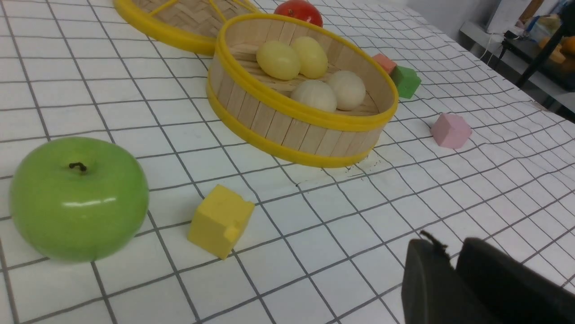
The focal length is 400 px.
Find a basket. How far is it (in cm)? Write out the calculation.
Location: (314, 137)
Edges: (214, 53), (380, 130)
Size in the image = sqrt((380 - 214)^2 + (130 - 53)^2) = 183 px
Physical size ≈ 19.5 cm
Depth = focal length * physical size / size in the image = 400 * 19.5 / 183 = 42.6 cm
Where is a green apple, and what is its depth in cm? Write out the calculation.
Location: (78, 187)
Edges: (79, 137), (79, 261)
Size in the image = 261 - 137 = 124 px
Physical size ≈ 7.7 cm
Depth = focal length * physical size / size in the image = 400 * 7.7 / 124 = 24.8 cm
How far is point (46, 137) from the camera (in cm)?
33.4
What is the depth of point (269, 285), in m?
0.307
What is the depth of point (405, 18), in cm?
95.6
